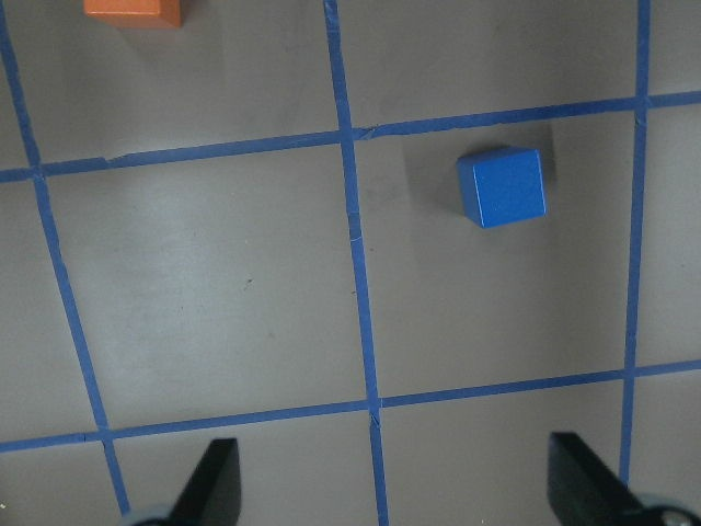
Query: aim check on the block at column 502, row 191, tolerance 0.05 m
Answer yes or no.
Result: no
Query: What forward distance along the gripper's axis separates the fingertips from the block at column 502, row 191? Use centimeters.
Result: 22.0 cm
